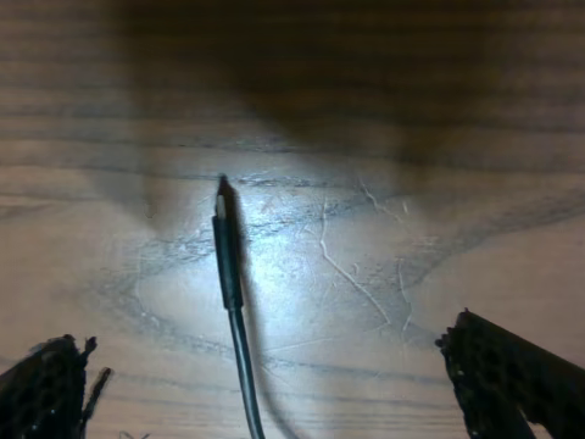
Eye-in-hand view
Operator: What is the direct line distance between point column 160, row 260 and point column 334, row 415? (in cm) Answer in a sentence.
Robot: The straight-line distance between point column 160, row 260 and point column 334, row 415 is 9.5 centimeters.
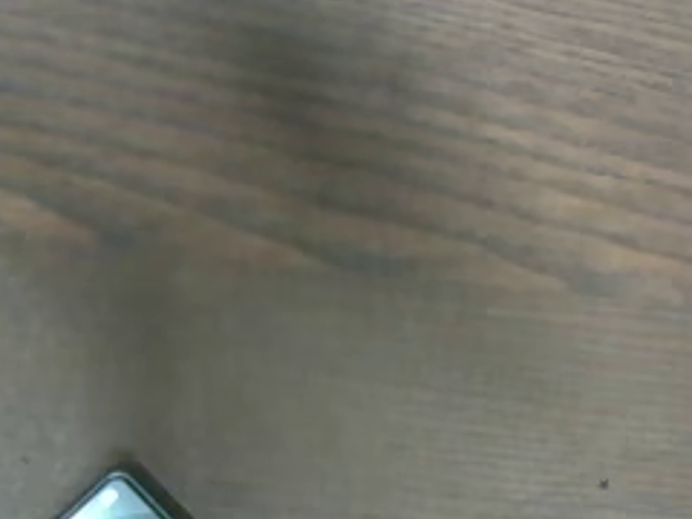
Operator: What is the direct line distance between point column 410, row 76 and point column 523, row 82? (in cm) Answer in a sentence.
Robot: The straight-line distance between point column 410, row 76 and point column 523, row 82 is 4.3 centimeters.
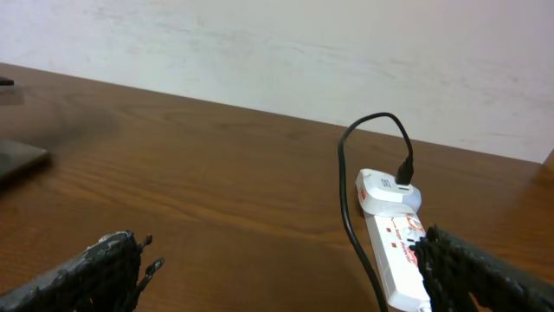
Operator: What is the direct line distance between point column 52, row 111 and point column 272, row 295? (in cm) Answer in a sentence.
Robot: The straight-line distance between point column 52, row 111 and point column 272, row 295 is 49.0 centimeters.
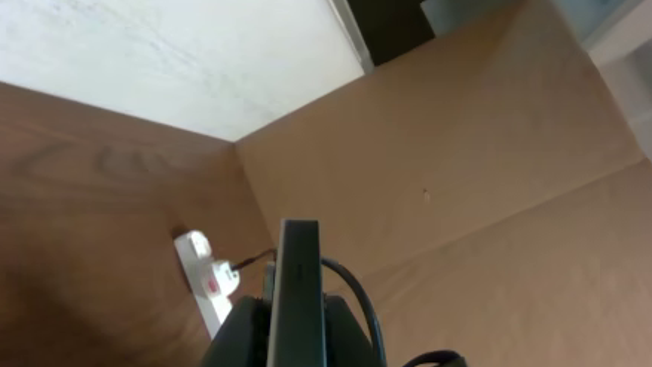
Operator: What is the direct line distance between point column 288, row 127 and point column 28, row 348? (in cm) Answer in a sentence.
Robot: The straight-line distance between point column 288, row 127 and point column 28, row 348 is 78.8 centimeters.
